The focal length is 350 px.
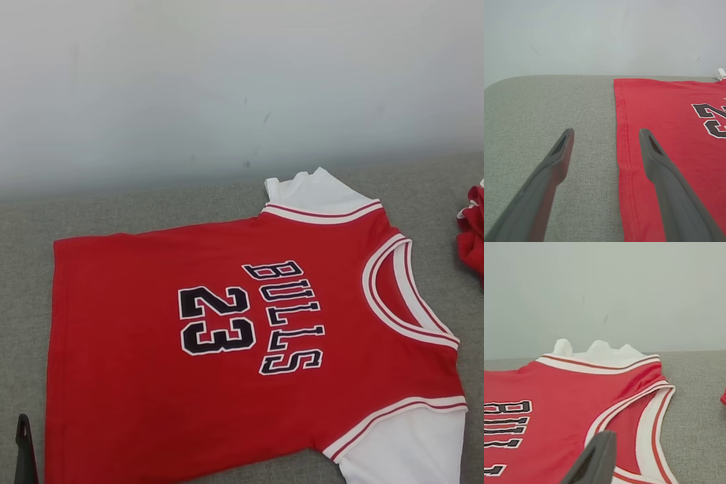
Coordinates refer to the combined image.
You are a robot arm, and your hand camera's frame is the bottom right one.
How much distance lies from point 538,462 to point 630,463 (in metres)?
0.07

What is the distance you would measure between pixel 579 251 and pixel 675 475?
0.43m

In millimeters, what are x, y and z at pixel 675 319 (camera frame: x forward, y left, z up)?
(609, -122, 77)

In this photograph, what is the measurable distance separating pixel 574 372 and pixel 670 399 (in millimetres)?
124

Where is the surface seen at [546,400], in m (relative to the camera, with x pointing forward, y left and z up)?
(0.377, 0.059, -0.040)

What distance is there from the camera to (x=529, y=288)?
632mm

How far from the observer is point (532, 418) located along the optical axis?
0.35m

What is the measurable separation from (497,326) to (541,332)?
7.5 centimetres

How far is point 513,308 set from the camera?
0.65 m

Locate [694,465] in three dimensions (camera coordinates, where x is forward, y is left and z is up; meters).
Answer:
(0.259, -0.069, -0.081)

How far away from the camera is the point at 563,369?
0.42 meters

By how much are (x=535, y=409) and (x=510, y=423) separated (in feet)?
0.09

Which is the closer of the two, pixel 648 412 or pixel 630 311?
pixel 648 412

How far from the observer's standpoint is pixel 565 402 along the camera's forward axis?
0.37m

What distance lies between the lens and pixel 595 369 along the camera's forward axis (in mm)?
409

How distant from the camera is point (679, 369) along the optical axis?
407mm

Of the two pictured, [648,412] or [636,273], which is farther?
[636,273]

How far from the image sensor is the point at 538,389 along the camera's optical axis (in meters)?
0.40

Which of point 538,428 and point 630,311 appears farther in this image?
point 630,311

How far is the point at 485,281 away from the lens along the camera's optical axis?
640 mm

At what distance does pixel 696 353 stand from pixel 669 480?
0.24 meters
